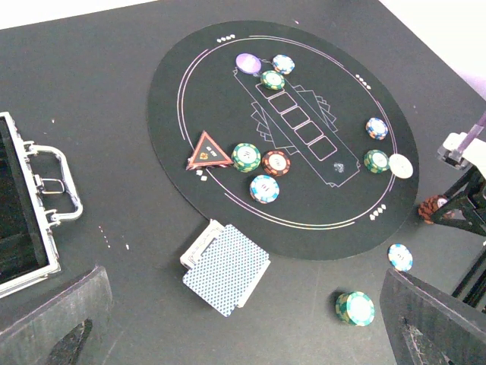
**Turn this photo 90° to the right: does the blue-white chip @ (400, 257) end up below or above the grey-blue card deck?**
Below.

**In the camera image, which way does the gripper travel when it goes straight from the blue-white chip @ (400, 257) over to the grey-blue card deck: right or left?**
Left.

